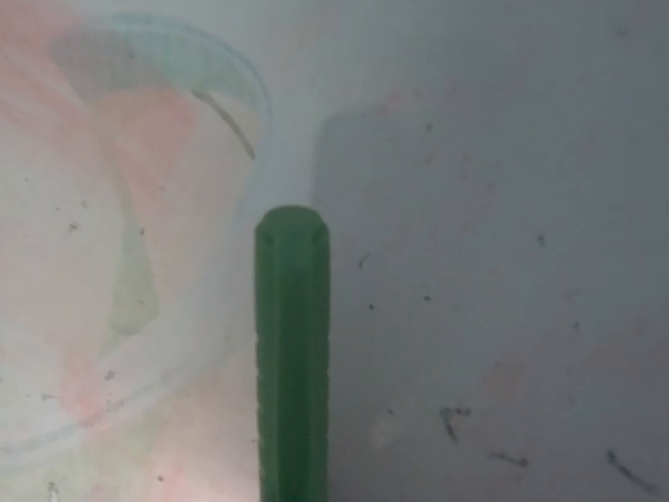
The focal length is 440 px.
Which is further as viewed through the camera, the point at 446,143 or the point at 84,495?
the point at 84,495

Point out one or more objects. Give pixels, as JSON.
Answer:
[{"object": "dark green pen", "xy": [293, 361]}]

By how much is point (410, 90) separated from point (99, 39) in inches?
2.71

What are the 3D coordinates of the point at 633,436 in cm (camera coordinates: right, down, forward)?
(5.3, 3.2, 8.2)

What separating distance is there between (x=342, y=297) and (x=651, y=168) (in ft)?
0.182

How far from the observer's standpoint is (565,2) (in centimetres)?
8.1

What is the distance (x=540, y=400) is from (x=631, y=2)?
63mm

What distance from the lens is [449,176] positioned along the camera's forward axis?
0.085m

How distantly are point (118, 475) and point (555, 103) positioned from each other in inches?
4.86

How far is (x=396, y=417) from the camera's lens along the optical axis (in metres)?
0.089

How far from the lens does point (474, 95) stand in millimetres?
84

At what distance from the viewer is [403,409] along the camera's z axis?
8.9cm

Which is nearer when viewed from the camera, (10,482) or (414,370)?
(414,370)

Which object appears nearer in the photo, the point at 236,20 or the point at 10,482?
the point at 236,20

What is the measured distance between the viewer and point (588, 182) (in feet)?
0.266

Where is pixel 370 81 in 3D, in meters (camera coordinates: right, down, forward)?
(0.006, -0.029, 0.087)

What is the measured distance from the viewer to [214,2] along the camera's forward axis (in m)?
0.091

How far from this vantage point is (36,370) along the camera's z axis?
0.106 metres
